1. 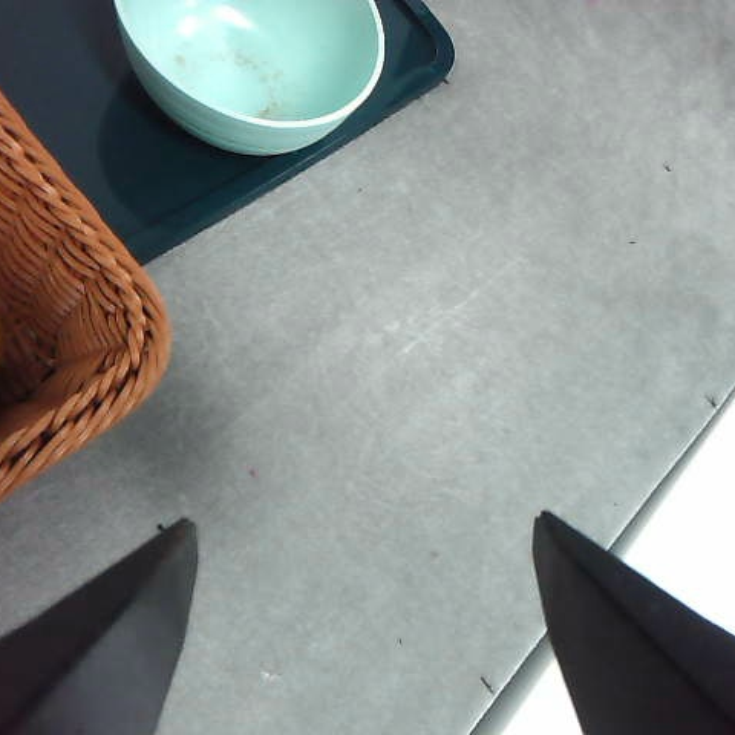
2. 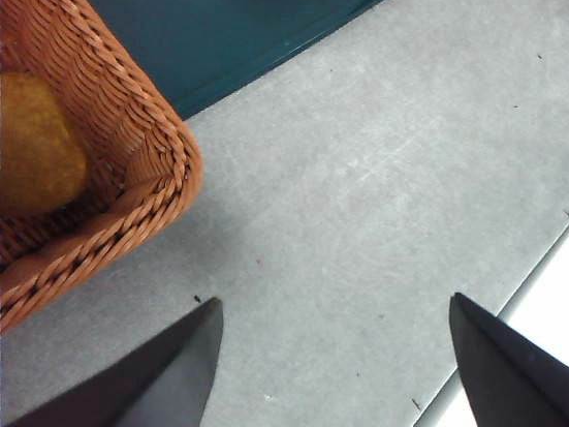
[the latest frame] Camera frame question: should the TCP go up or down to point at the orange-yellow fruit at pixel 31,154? Up.
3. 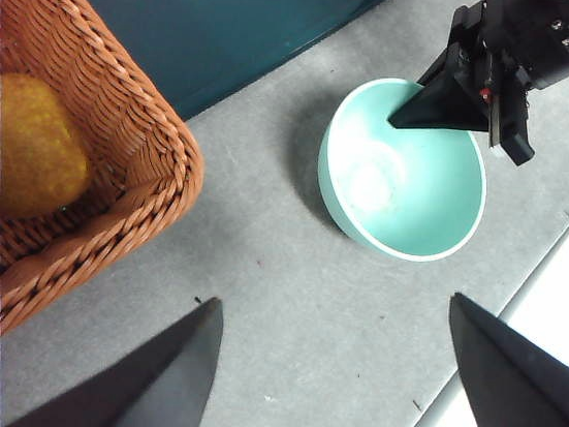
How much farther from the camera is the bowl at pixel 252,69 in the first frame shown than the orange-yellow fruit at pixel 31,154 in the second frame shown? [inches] 5.5 inches.
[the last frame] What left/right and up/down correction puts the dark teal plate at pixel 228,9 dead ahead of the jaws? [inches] Left by 3.2 inches, up by 3.1 inches.
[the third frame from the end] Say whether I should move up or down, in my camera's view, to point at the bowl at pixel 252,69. Up.
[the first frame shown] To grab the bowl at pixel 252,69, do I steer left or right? Left.
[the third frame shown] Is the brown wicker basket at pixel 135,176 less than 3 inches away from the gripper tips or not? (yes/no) No.
